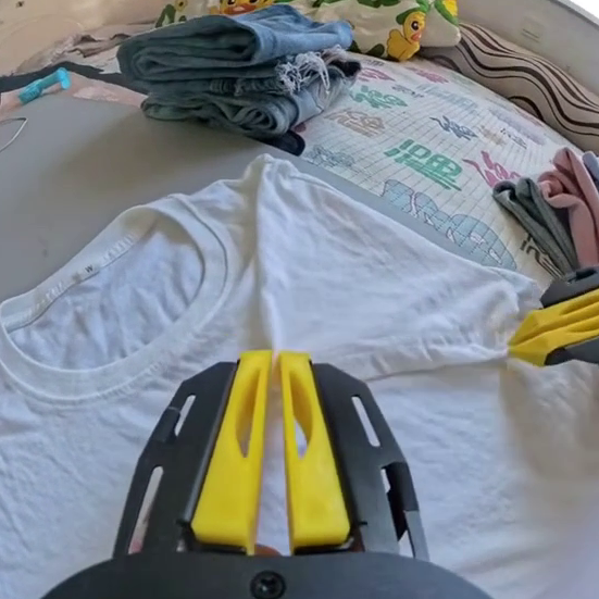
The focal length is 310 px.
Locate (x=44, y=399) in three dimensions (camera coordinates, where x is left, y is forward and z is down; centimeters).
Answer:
(16.7, 14.8, 6.0)

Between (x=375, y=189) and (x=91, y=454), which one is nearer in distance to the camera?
(x=91, y=454)

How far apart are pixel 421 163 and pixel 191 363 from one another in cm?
36.1

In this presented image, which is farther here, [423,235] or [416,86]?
[416,86]

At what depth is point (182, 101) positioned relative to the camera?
0.354 m

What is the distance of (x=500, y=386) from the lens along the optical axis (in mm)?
192

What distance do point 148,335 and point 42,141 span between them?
48.3 cm

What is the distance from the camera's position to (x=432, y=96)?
552mm

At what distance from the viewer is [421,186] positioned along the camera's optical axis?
328 mm

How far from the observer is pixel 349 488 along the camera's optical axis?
64 mm

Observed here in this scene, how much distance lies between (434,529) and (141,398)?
19.1 cm

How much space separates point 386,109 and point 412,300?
39.3cm

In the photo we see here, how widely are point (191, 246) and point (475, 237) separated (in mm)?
273

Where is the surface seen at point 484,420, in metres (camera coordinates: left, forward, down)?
(-0.128, 0.177, 0.077)

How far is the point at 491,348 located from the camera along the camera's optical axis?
0.679ft

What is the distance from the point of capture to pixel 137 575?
0.036 meters

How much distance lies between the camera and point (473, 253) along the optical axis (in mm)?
273

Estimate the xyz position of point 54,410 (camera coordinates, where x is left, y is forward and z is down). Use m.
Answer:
(0.156, 0.146, 0.066)

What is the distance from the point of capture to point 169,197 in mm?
246

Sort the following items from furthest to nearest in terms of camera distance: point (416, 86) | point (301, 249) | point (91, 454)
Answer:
point (416, 86)
point (301, 249)
point (91, 454)

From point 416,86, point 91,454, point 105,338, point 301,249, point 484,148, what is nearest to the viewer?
point 91,454

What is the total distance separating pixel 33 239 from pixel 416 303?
36.1 centimetres

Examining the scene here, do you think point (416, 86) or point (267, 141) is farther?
point (416, 86)
